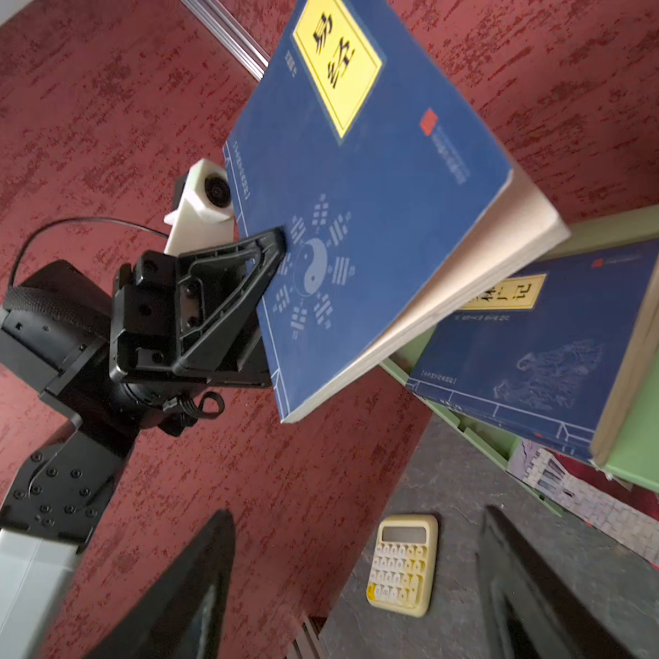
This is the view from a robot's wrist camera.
Input: By how much, and which way, is the blue book seen at column 537, row 360 off to the side of the gripper?
Output: right: 12.7 centimeters
Input: fingertip offset to the yellow label seen at column 343, row 62 in gripper frame?
Output: left: 0.4 centimeters, up: 11.0 centimeters, forward: 12.4 centimeters
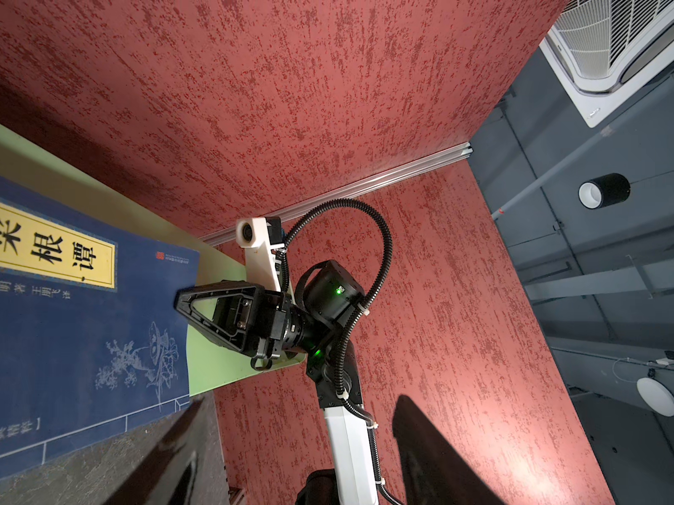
Input: By how much, and which way, is the blue book off to the side of the gripper?
Output: left: 13.9 centimeters
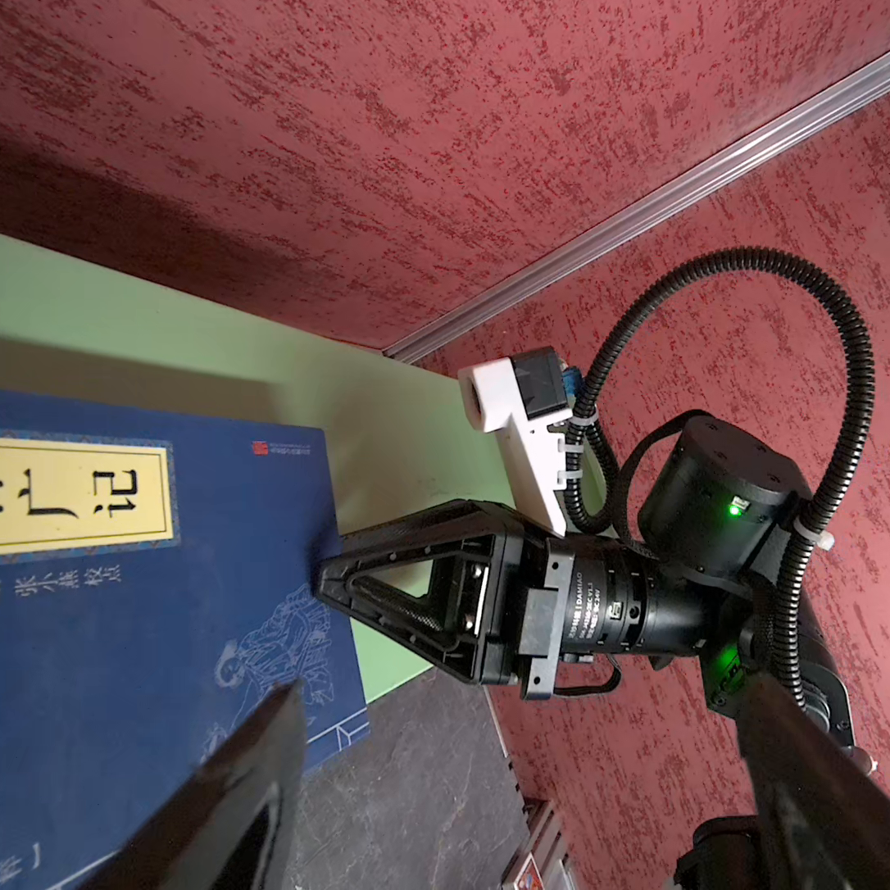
Input: By how much, and which way, is the blue book off to the side of the gripper?
Output: left: 13.3 centimeters
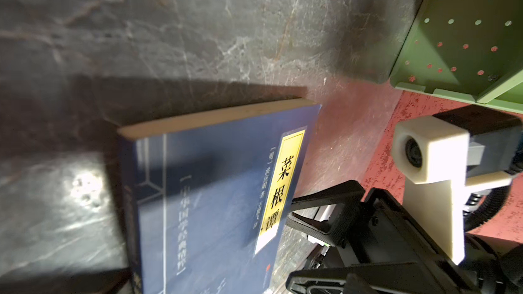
Input: By how much, and which way, is the yellow title label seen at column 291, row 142 off to the side of the gripper?
Output: right: 3.3 centimeters
